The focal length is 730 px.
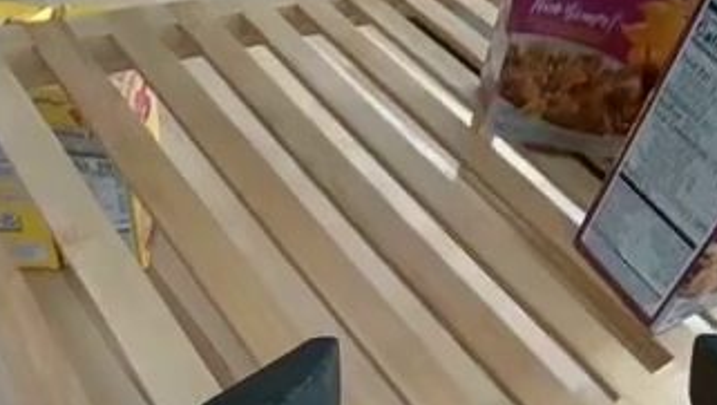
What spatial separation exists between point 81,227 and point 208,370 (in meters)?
0.06

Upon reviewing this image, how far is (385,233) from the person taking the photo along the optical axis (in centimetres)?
23.6

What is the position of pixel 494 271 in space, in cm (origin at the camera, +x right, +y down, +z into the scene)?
(4.4, 2.2, 22.8)

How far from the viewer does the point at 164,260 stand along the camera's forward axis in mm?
222

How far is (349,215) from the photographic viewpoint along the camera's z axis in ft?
0.79

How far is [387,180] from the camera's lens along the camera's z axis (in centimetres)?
25.8

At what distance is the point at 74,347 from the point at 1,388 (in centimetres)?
1.8

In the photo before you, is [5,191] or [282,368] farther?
[5,191]

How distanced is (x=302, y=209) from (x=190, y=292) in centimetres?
4.5

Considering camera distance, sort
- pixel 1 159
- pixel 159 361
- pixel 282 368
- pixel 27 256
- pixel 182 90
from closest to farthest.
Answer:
pixel 282 368 → pixel 159 361 → pixel 27 256 → pixel 1 159 → pixel 182 90

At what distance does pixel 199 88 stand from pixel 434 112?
8.9cm

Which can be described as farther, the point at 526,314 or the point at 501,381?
the point at 526,314

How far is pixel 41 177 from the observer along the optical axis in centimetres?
23.3

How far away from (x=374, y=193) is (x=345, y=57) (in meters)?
0.09

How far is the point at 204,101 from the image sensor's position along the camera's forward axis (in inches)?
10.75

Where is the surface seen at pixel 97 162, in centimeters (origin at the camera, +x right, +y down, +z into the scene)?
(-8.4, -1.3, 25.0)

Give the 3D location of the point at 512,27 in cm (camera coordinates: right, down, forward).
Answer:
(5.3, -5.9, 24.2)

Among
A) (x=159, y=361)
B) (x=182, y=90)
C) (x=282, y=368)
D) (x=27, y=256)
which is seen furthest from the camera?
(x=182, y=90)

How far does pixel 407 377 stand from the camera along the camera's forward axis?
0.19 m

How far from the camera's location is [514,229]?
0.25m

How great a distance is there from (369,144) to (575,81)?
3.04 inches

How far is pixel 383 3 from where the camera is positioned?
35.0cm
